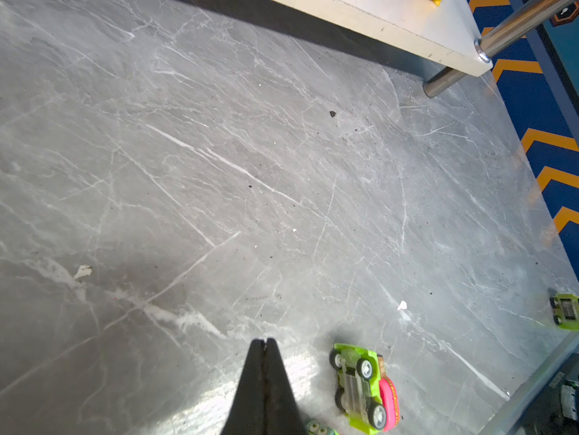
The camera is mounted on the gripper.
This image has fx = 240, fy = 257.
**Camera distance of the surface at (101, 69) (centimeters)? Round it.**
14

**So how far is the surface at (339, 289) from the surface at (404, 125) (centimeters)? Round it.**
22

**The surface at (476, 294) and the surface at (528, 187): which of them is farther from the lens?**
surface at (528, 187)

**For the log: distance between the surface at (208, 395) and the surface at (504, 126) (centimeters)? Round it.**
63

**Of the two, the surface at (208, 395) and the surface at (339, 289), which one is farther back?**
surface at (339, 289)

